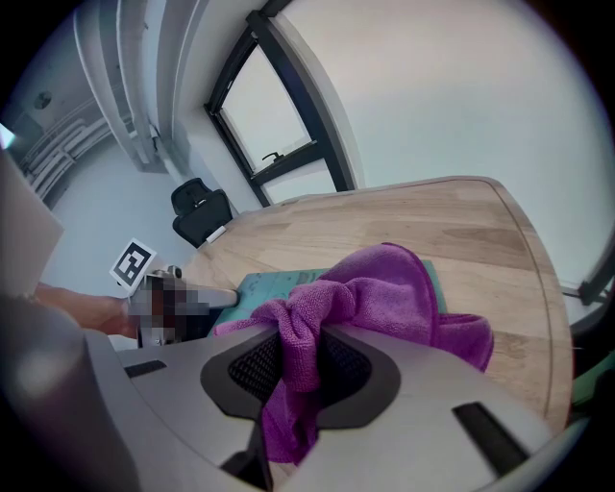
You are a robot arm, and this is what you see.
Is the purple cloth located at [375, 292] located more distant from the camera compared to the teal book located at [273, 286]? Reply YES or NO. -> NO
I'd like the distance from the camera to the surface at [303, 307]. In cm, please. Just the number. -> 9.4
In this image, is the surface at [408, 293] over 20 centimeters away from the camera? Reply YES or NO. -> NO
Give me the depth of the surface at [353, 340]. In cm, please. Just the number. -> 7.2
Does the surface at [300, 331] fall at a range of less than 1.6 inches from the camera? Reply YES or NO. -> NO
